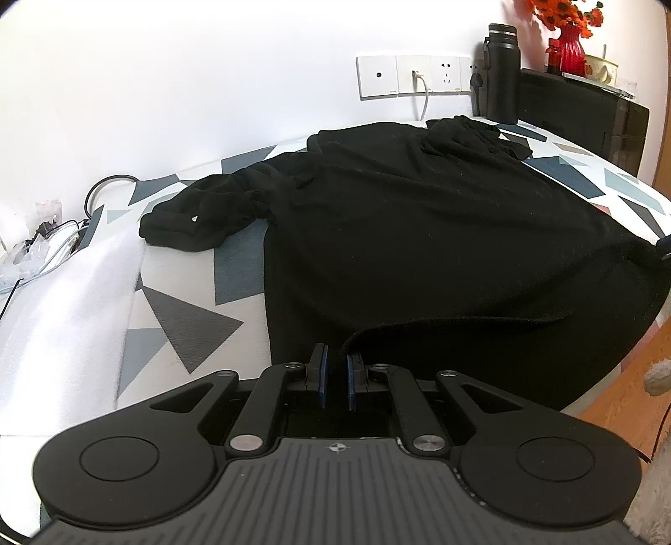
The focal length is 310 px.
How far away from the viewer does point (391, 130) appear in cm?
49.1

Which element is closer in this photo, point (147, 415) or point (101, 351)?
point (147, 415)

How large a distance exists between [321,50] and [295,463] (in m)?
0.610

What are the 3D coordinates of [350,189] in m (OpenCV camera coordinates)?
(0.015, -0.096, 0.335)

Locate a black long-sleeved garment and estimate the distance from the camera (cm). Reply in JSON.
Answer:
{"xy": [399, 218], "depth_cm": 28.2}

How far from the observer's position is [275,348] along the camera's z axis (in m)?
0.188

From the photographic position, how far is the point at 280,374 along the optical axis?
0.327ft

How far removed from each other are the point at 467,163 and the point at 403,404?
0.382 meters

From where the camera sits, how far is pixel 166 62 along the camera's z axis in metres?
0.388

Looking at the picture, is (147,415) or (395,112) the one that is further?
(395,112)

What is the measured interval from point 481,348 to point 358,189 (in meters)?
0.224

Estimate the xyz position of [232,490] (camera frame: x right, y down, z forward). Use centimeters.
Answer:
(-1.9, 4.0, 4.6)

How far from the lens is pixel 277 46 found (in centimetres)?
43.6

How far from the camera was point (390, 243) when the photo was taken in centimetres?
25.7

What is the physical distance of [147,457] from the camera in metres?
0.050

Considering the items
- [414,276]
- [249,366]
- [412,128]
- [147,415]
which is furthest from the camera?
[412,128]

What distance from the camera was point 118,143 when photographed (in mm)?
438

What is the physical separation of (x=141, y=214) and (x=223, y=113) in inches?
9.26
